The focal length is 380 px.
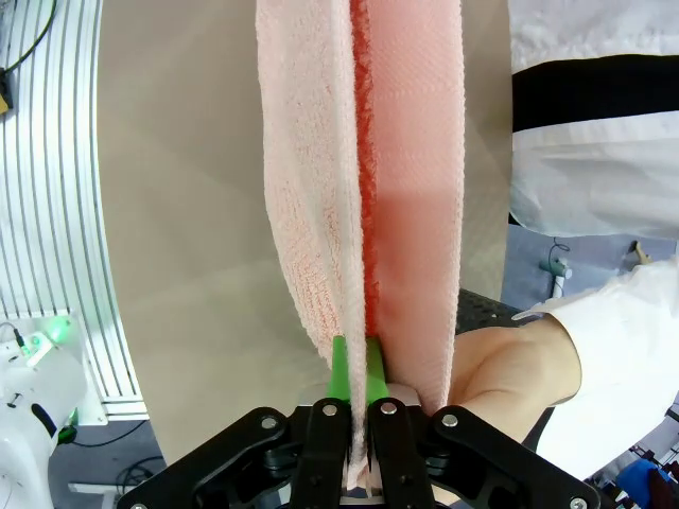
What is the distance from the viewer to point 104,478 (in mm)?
1429

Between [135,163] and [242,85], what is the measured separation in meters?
0.163

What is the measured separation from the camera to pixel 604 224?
457 millimetres

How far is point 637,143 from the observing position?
0.341 m

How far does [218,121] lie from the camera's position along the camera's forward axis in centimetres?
43.0

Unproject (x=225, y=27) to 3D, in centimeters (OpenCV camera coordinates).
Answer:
(-14.2, -28.7, 39.8)

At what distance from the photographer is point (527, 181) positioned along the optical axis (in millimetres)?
540

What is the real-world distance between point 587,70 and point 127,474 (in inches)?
84.67

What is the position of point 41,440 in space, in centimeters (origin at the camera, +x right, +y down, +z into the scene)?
(-42.5, 25.6, 38.2)

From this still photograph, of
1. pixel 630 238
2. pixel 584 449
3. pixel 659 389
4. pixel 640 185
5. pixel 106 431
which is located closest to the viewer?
pixel 640 185

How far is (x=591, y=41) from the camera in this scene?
379 mm

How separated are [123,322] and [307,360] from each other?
0.877ft

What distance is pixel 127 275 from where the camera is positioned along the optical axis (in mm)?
446

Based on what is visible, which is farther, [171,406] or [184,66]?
[171,406]

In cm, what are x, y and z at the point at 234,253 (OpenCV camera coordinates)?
(-13.5, -0.8, 47.9)

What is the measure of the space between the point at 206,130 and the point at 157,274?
191 millimetres

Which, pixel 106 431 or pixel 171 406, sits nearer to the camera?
pixel 171 406

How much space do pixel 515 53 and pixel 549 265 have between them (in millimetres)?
1479

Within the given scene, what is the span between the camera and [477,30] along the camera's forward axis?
481mm

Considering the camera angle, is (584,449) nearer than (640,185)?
No

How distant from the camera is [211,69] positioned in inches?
16.12

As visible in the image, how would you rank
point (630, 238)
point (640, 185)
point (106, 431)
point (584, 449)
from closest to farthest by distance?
1. point (640, 185)
2. point (584, 449)
3. point (106, 431)
4. point (630, 238)

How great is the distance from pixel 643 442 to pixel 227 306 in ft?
10.924
